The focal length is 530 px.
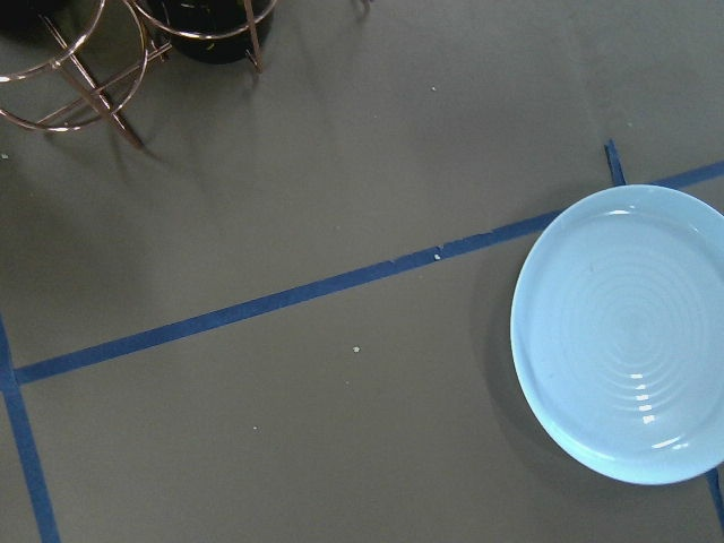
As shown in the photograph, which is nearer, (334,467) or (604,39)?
(334,467)

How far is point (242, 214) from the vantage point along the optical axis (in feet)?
1.059

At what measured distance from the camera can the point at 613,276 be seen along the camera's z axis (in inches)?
13.66

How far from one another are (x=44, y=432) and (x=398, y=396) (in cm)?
20.7

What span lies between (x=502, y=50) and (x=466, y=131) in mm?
63

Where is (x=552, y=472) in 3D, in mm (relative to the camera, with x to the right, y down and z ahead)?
(121, 126, 336)

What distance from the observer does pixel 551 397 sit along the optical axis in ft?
1.095

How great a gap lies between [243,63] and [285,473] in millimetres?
253

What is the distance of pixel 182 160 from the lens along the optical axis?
321mm

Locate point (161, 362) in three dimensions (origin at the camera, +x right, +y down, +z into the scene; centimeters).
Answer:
(-11.9, 5.2, 31.1)

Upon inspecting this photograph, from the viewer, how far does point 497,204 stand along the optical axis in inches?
13.56

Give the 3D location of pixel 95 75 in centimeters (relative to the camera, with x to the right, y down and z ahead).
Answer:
(-16.1, -12.1, 31.7)

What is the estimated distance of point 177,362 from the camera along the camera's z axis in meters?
0.312

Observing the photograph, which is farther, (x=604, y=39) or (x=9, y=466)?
(x=604, y=39)

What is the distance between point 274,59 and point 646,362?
0.311 metres

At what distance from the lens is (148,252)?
1.031 feet

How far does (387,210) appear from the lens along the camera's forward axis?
33.4 cm

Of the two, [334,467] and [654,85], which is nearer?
[334,467]

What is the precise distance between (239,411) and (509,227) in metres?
0.206

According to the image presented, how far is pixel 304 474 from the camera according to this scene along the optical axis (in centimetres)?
31.6

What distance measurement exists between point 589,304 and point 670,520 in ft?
0.497
